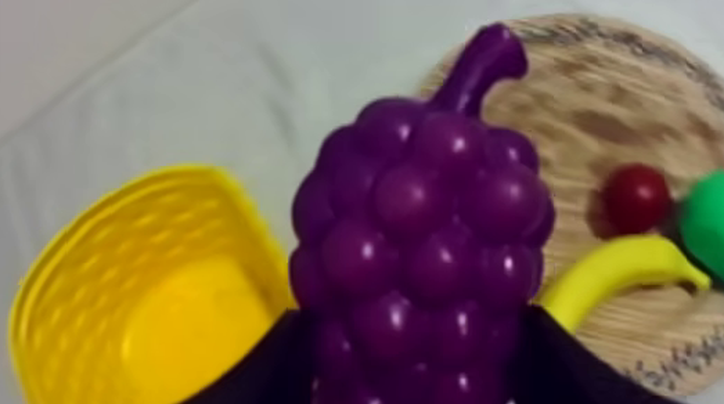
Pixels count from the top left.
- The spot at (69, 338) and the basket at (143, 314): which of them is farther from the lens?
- The basket at (143, 314)
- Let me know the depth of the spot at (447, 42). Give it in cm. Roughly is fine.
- Roughly 45 cm
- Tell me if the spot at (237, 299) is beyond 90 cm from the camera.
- No
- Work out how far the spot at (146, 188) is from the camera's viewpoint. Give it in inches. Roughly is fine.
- Roughly 13 in
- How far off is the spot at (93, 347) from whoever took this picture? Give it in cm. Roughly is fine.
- Roughly 36 cm
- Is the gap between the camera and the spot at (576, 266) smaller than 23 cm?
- No
